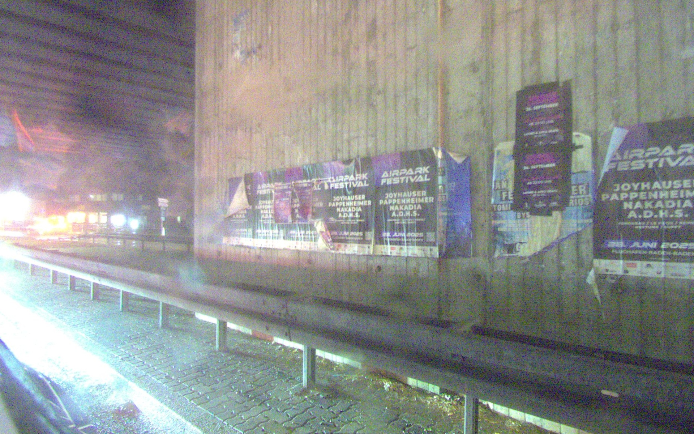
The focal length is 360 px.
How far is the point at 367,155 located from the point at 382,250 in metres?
0.83

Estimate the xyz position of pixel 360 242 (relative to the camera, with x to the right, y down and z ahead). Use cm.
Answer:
(17, 23, 320)

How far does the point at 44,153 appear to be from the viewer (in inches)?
724

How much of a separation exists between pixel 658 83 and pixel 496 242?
122cm

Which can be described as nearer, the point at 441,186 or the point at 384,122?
the point at 441,186

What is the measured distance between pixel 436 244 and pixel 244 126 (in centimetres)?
276

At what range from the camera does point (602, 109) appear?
2121 mm

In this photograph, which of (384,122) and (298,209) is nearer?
(384,122)

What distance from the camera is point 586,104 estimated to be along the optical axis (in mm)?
2152

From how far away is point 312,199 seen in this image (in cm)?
360

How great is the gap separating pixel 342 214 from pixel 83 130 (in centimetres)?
1537

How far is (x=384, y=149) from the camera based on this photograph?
3088 mm

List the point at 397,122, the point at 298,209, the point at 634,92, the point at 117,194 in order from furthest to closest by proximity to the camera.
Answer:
1. the point at 117,194
2. the point at 298,209
3. the point at 397,122
4. the point at 634,92

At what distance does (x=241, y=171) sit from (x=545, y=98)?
10.7 ft

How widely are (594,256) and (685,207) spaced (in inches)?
18.8

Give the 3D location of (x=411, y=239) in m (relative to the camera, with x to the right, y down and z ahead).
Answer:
(0.57, 0.19, 2.90)

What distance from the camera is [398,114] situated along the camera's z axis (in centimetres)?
301

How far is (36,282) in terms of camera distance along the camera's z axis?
26.8 feet

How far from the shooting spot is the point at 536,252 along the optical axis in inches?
91.6

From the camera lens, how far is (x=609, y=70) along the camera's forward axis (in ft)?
6.91

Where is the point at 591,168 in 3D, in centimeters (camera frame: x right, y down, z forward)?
(149, -27, 215)

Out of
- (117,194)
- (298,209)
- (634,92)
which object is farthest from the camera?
(117,194)

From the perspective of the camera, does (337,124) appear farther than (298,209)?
No
